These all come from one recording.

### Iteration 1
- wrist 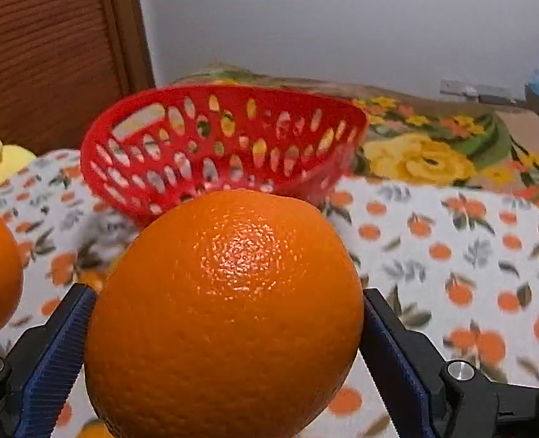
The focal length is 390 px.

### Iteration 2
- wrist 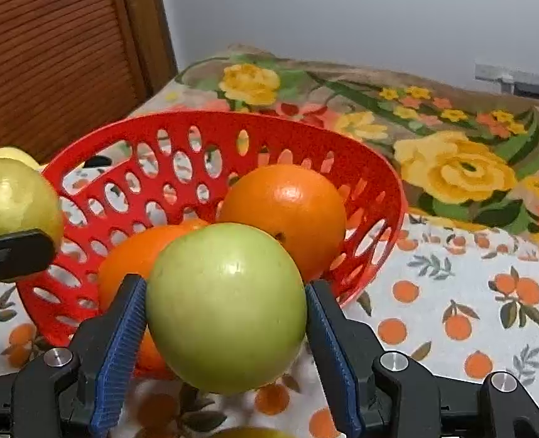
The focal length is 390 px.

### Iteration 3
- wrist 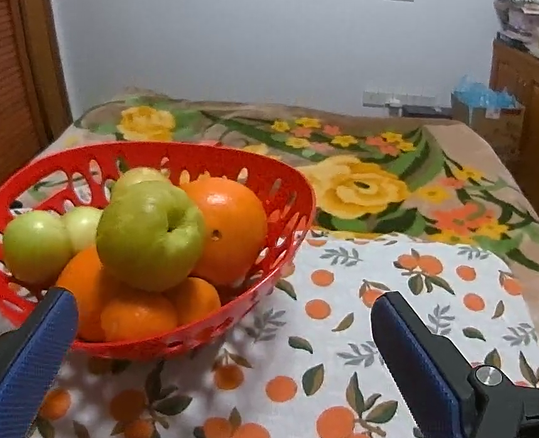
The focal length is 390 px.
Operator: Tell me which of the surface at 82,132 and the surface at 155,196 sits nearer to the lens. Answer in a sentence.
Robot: That would be the surface at 155,196.
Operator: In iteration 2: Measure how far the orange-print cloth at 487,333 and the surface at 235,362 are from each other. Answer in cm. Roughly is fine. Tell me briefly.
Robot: 21 centimeters
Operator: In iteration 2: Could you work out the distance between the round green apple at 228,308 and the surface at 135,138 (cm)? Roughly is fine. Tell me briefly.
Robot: Just about 25 centimeters.
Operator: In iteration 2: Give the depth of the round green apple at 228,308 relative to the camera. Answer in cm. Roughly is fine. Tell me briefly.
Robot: Maybe 10 centimeters.
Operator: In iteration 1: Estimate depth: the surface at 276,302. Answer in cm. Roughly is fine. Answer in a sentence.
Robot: That's 9 centimeters.
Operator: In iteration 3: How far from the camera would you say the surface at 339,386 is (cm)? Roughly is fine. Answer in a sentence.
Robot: The depth is 24 centimeters.
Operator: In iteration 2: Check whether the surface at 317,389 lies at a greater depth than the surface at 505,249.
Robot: no
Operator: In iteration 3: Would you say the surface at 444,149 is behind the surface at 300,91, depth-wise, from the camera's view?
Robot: no
